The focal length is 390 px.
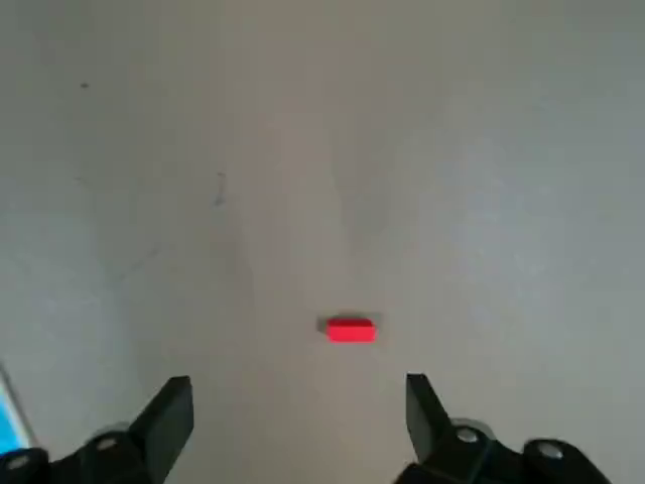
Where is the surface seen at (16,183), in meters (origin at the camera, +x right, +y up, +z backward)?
(-0.187, 0.037, -0.236)

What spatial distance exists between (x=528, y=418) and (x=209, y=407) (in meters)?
0.24

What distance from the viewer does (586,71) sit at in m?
0.24

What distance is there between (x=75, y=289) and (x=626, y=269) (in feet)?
1.23

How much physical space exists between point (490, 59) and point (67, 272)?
0.975 feet

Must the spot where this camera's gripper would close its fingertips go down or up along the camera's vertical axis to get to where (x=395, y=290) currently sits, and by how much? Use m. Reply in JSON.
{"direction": "up", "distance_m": 0.022}

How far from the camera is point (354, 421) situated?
0.28 m

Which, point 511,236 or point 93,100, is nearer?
point 93,100

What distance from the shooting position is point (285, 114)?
23.8 cm

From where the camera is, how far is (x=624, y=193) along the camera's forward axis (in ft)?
0.85

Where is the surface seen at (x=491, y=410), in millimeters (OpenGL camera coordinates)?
(125, -125, -289)

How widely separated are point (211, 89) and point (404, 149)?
0.12m

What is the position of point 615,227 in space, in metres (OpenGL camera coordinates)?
(0.199, 0.011, -0.264)

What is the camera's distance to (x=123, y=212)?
243 millimetres

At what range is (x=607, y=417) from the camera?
29.6 cm

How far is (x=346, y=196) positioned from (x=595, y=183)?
16.6 cm

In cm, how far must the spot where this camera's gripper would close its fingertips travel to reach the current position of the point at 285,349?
11.6

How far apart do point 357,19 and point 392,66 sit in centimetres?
3.3

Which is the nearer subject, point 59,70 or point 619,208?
point 59,70

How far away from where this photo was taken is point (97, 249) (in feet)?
0.81

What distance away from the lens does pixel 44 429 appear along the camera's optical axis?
269mm

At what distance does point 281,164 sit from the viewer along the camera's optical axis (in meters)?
0.24

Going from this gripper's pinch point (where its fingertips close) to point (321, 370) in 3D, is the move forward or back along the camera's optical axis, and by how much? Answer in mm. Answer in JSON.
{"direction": "forward", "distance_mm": 119}

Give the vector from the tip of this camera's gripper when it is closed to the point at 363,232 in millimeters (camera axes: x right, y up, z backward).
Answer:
(34, 62, -102)
